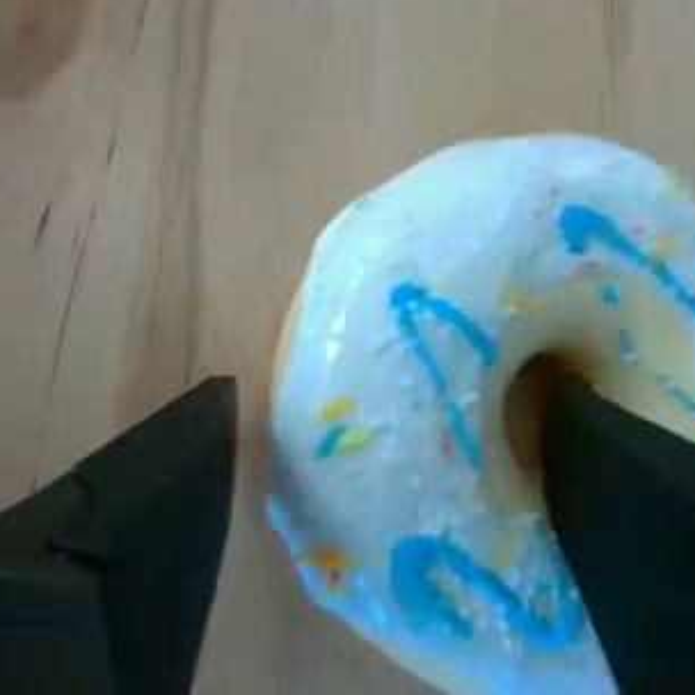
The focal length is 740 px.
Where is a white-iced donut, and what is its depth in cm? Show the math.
Pixel: (538, 248)
Endpoints: (339, 614), (690, 195)
Size in the image = sqrt((690 - 339)^2 + (614 - 195)^2) = 547 px
Actual size ≈ 7.8 cm
Distance = focal length * actual size / size in the image = 740 * 7.8 / 547 = 10.6 cm
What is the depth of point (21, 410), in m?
0.11
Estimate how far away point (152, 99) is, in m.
0.12
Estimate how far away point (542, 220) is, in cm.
10.1
